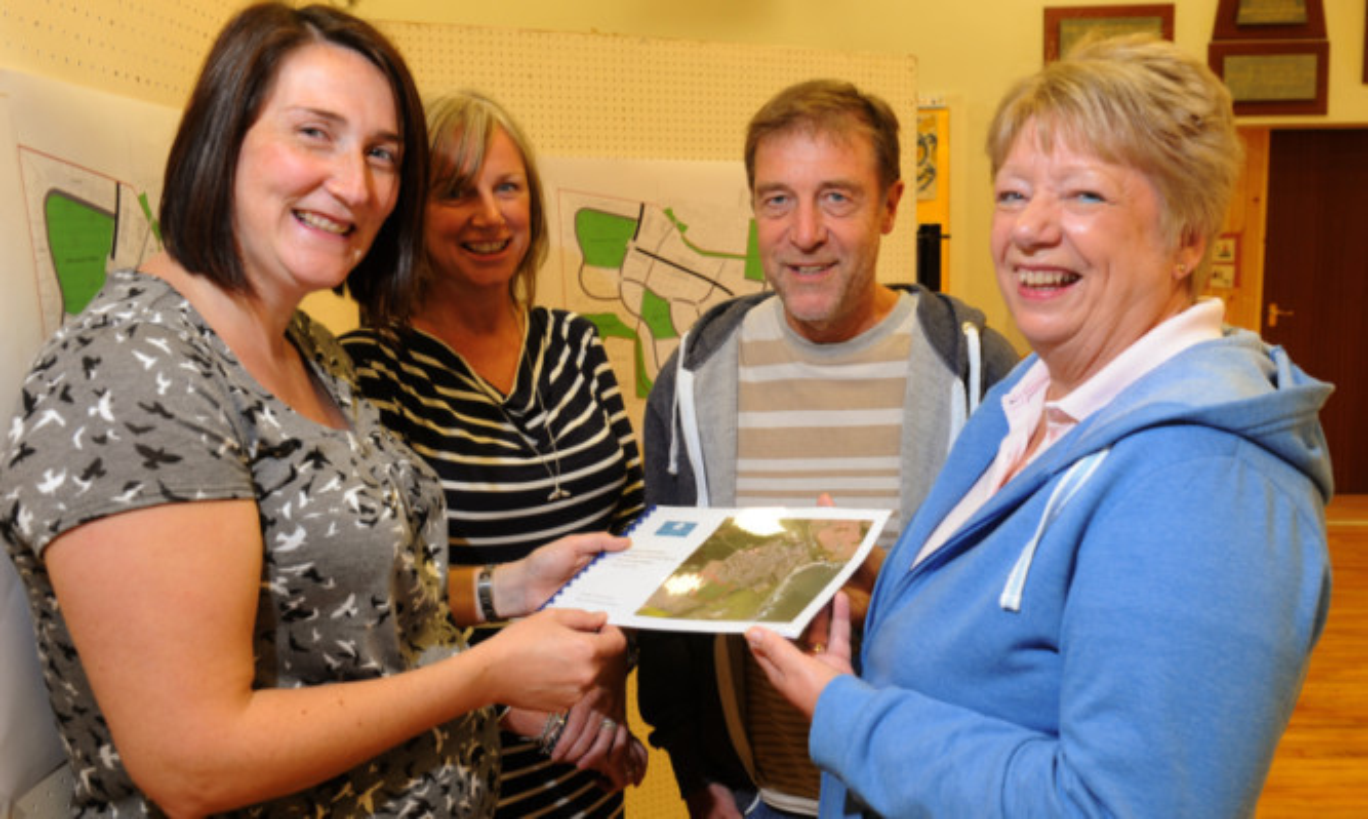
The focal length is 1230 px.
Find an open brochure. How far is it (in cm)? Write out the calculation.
Position in the image: (725, 569)
Endpoints: (548, 602), (872, 544)
Apparent span = sqrt((872 - 548)^2 + (602 - 544)^2) = 329 px
Real span ≈ 29.3 cm
Depth = focal length * real span / apparent span = 1230 * 29.3 / 329 = 109.5 cm
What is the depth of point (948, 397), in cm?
129.2
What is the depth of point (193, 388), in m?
0.861
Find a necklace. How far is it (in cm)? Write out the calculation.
Position in the image: (542, 413)
Endpoints: (515, 313), (554, 499)
Apparent span = sqrt((554 - 515)^2 + (499 - 313)^2) = 190 px
Real span ≈ 20.3 cm
Depth = focal length * real span / apparent span = 1230 * 20.3 / 190 = 131.4 cm
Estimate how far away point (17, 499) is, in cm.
81.8
